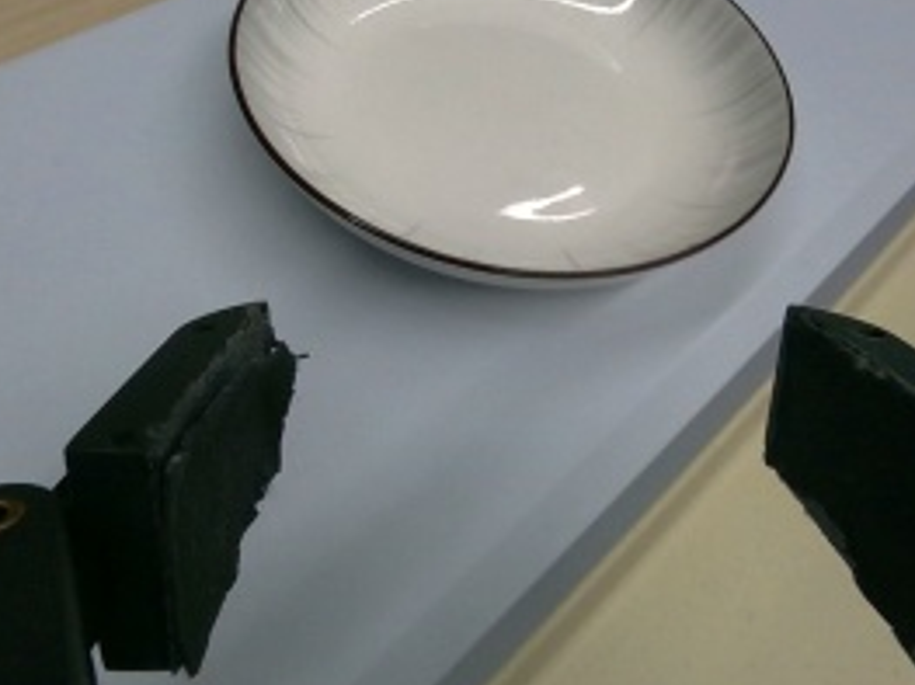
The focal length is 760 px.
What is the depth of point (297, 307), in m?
0.222
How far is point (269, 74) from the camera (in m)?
0.246
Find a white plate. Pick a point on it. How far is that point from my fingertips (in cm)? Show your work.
Where the fingertips would meet: pixel (523, 356), depth ≈ 11.4 cm
White plate: pixel (513, 81), depth ≈ 28.4 cm
Forward = object depth − fingertip depth = 28.4 − 11.4 = 17.0 cm
Right of the fingertips ≈ 1.1 cm
Down from the fingertips ≈ -9.2 cm
Distance = √(forward² + right² + down²) = √(17.0² + 1.1² + (-9.2)²) = 19.4 cm
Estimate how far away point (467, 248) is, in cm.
23.6
